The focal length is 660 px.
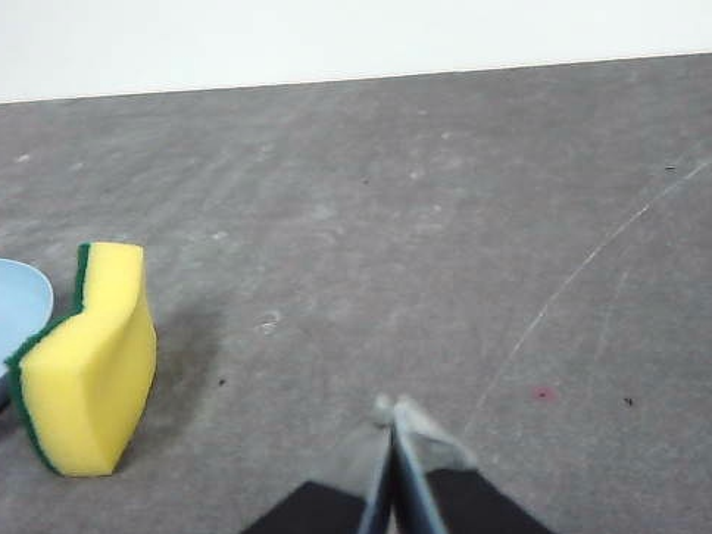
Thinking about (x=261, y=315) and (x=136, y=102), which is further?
(x=136, y=102)

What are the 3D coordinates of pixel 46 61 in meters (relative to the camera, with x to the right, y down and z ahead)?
(-0.384, -0.256, 0.863)

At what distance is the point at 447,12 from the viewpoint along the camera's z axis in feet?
2.422

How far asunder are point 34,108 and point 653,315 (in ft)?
2.622

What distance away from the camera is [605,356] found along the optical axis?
1.037 ft

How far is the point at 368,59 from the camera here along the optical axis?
2.566ft

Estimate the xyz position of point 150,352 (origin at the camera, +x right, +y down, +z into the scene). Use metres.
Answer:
(-0.104, 0.044, 0.343)

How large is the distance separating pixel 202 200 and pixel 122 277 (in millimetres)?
229

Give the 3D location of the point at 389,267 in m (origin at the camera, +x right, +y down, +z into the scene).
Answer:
(0.021, 0.000, 0.417)

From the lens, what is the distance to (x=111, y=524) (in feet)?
0.904

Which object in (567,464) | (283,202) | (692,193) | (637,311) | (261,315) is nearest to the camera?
(567,464)

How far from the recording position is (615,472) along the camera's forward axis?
0.847ft

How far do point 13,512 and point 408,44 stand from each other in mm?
629

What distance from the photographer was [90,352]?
275 millimetres

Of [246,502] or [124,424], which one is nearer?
[246,502]

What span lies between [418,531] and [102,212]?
0.508m

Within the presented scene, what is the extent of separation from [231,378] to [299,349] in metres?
0.038

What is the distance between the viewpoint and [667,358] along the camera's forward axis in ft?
1.012

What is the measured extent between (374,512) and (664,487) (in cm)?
19.5

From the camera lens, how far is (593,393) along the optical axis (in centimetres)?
29.7

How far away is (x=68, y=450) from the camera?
28.1cm

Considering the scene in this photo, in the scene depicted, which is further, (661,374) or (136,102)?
(136,102)

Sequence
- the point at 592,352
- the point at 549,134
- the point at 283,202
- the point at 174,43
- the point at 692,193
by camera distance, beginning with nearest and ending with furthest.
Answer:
1. the point at 592,352
2. the point at 692,193
3. the point at 283,202
4. the point at 549,134
5. the point at 174,43
